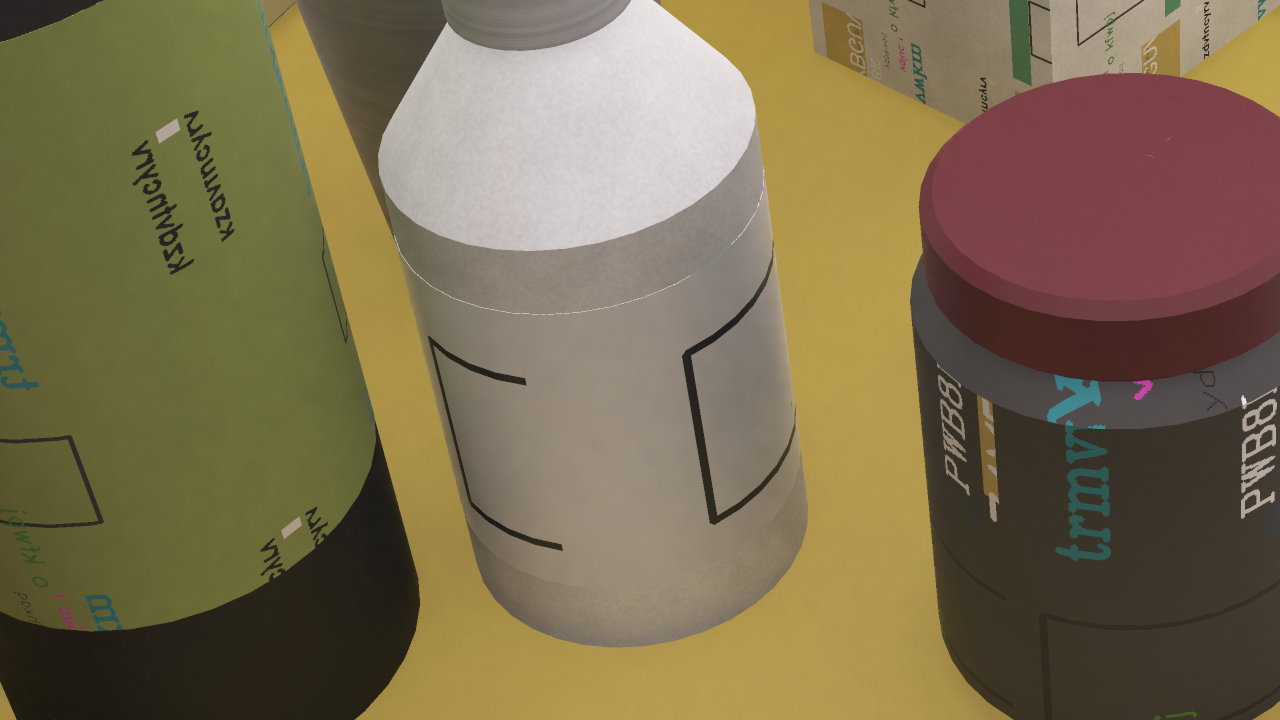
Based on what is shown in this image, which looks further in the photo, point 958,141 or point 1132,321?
point 958,141

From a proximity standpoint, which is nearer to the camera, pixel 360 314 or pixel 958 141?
pixel 958 141

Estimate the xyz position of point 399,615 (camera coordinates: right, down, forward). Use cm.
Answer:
(-4.2, 4.5, 45.9)

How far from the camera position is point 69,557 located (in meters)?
0.41

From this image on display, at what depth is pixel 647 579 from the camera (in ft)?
1.47

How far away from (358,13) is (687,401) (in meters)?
0.11

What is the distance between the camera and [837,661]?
449 millimetres

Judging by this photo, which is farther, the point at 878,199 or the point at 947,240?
the point at 878,199

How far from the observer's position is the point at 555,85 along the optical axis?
1.307 feet

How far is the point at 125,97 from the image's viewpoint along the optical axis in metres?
0.36

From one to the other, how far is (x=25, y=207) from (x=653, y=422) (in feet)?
0.36

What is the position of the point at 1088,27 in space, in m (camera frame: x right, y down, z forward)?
(0.090, -0.067, 0.530)

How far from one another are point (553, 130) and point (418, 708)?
0.369 ft

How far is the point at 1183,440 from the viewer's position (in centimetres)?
37.5

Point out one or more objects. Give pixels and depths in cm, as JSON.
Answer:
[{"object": "jar", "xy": [1106, 399], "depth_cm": 37.4}]

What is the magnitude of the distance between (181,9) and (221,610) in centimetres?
10.5

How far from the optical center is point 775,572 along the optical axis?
0.46 m

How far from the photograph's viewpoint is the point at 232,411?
40.3 cm
